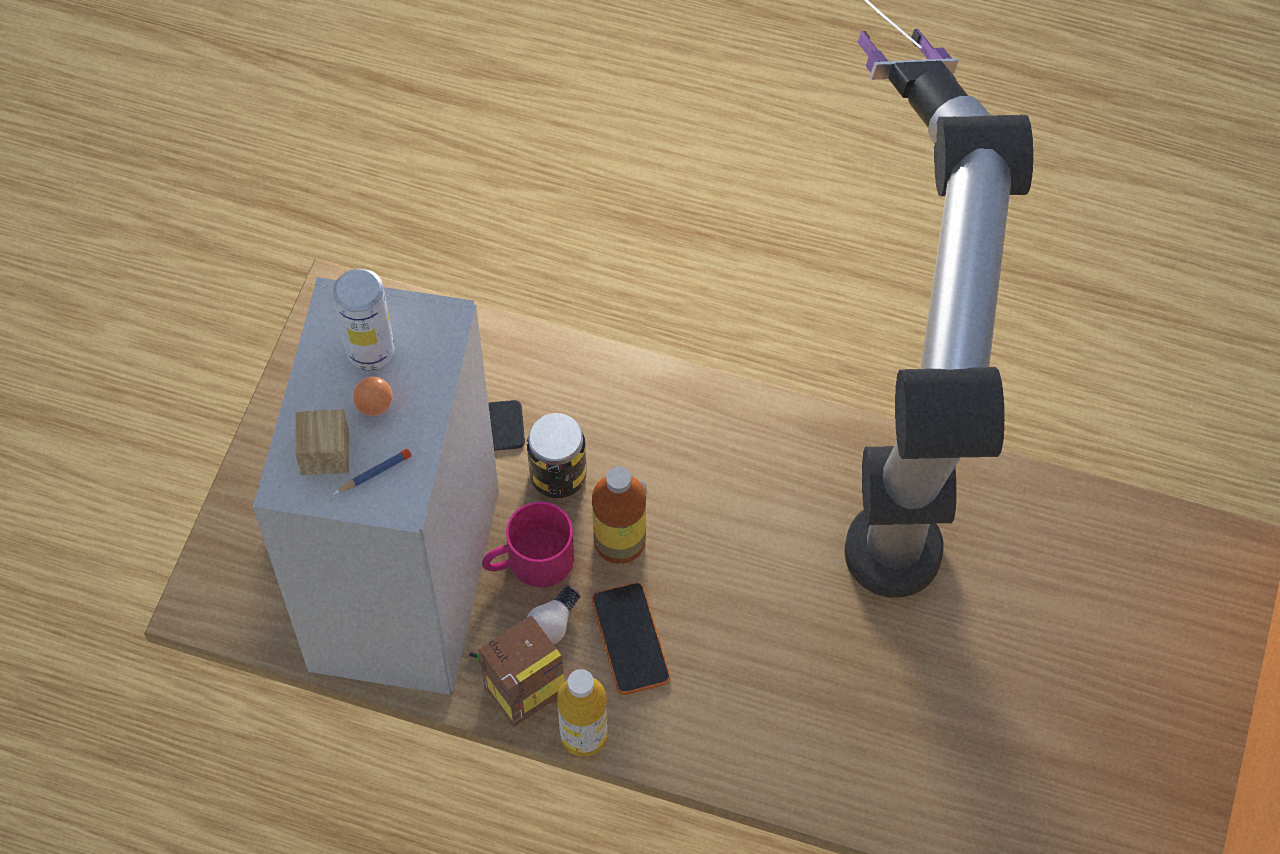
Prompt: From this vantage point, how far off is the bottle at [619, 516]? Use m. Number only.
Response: 2.83

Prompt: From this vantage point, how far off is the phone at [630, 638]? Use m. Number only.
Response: 2.88

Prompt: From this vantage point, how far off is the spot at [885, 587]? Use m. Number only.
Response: 2.89

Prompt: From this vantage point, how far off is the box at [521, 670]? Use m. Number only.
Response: 2.74

